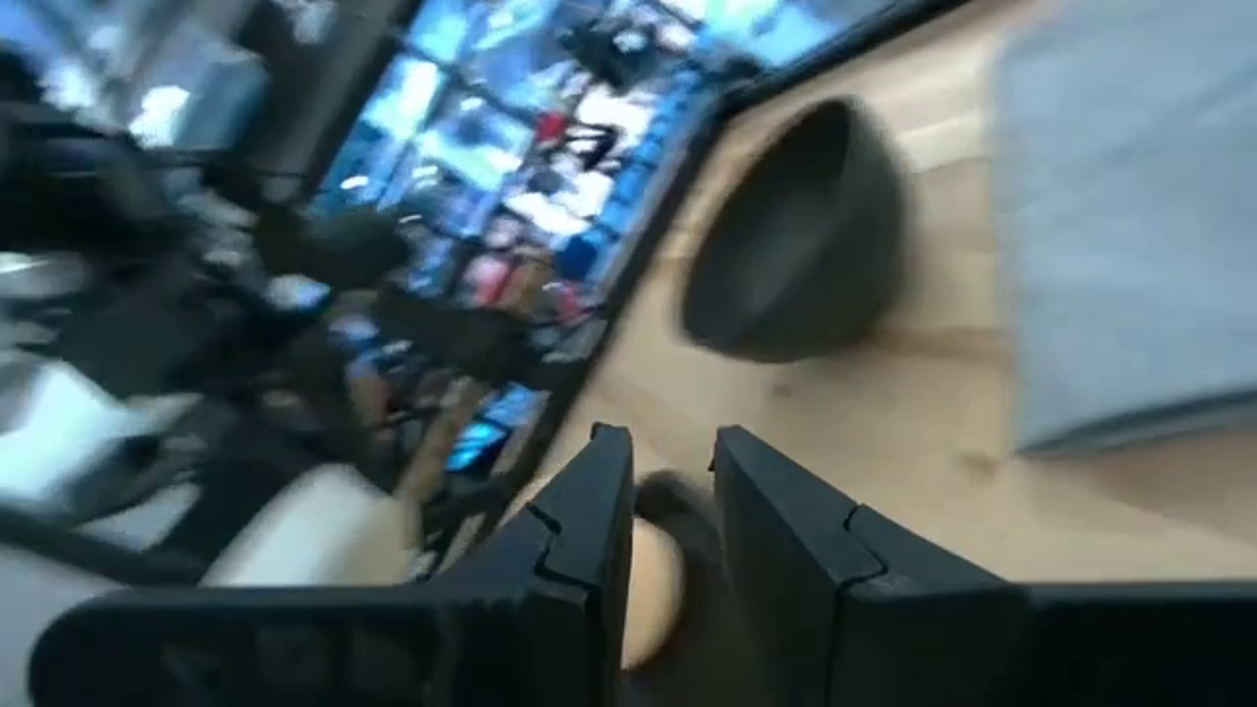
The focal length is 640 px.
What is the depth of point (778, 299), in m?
0.277
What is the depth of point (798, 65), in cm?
58.3
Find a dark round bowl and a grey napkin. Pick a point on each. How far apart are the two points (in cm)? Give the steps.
Dark round bowl: at (796, 271), depth: about 27.2 cm
Grey napkin: at (1124, 79), depth: about 25.3 cm
Gap in the image plane: about 14.8 cm
Depth gap = 27.2 - 25.3 = 1.9 cm
Total distance = sqrt(gap in the image plane^2 + depth gap^2) = sqrt(14.8^2 + 1.9^2) = 14.9 cm
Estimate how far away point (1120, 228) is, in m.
0.222
